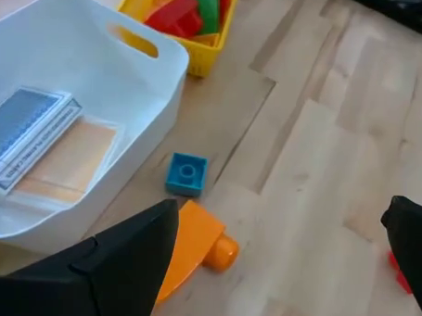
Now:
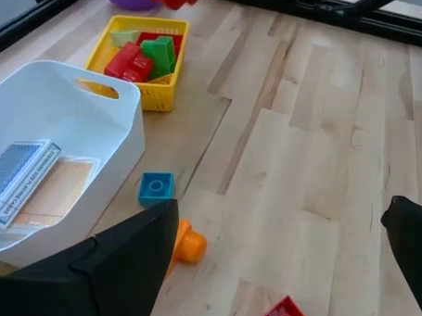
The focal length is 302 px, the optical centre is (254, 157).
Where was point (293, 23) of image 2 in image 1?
[348, 7]
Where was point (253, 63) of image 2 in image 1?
[302, 44]
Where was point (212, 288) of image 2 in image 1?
[238, 302]
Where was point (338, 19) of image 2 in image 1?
[396, 13]
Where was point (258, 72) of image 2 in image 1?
[306, 55]
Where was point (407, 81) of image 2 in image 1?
out of view
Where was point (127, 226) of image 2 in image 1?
on the gripper
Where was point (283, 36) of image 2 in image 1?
[336, 19]
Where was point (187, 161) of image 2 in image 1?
[221, 146]
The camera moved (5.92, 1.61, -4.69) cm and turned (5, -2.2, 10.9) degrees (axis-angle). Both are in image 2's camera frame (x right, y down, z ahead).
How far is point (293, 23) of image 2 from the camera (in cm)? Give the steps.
In image 1: (348, 7)
Lens distortion: small
With the camera's turn undone = (348, 7) rotated by (-5, 2.2, -10.9) degrees = (330, 22)
Parallax in x = 330 - 293 = 37 px
Pixels from centre = 330 - 254 = 76 px
Depth = (focal length · move right - pixels from centre · move ahead) / parallax = (302 · 5.92 - 76 · (-4.69)) / 37 = (1787.84 - (-356.44)) / 37 = 2144.28 / 37 = 58.0 cm
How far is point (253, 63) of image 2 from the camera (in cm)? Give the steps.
In image 1: (302, 44)
Lens distortion: small
With the camera's turn undone = (302, 44) rotated by (-5, 2.2, -10.9) degrees = (293, 65)
Parallax in x = 293 - 253 = 40 px
Pixels from centre = 293 - 254 = 39 px
Depth = (focal length · move right - pixels from centre · move ahead) / parallax = (302 · 5.92 - 39 · (-4.69)) / 40 = (1787.84 - (-182.91)) / 40 = 1970.75 / 40 = 49.3 cm
